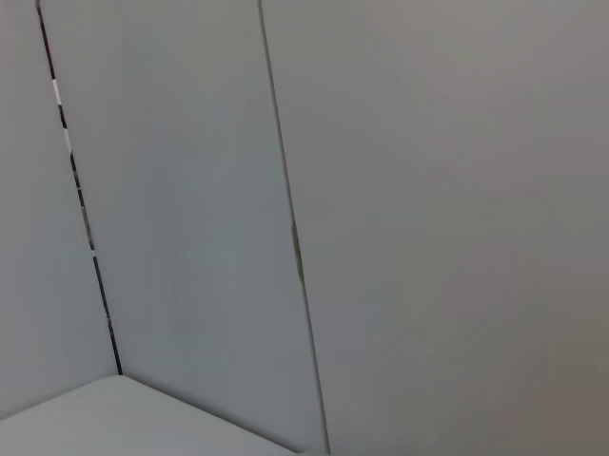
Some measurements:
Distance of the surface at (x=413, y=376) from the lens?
16.3 in
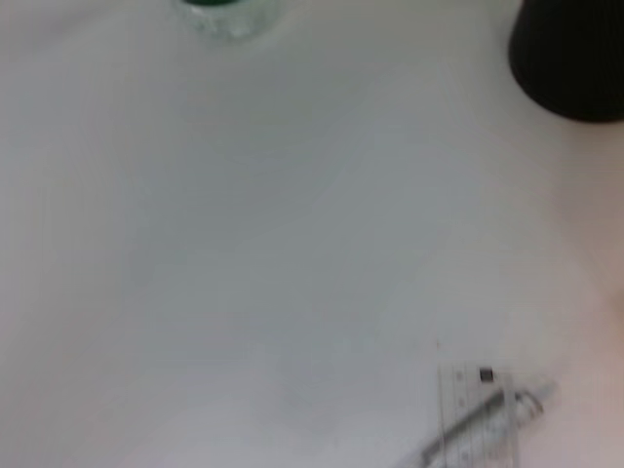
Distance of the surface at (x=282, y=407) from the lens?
9.7 in
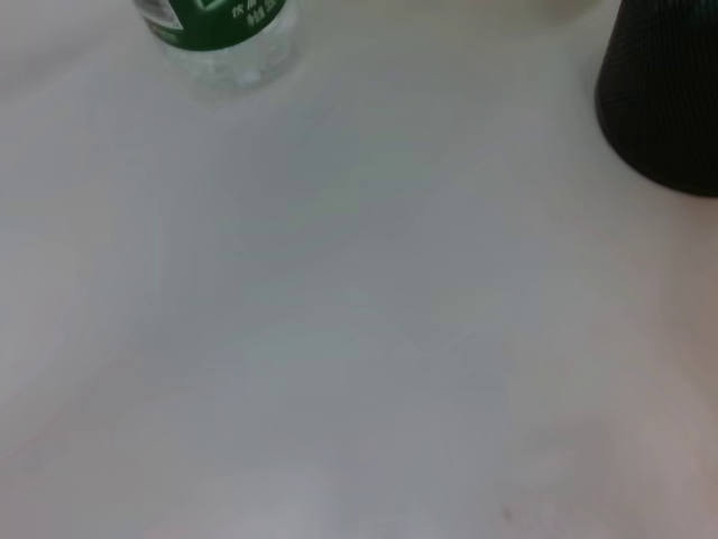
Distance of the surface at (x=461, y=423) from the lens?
8.7 in
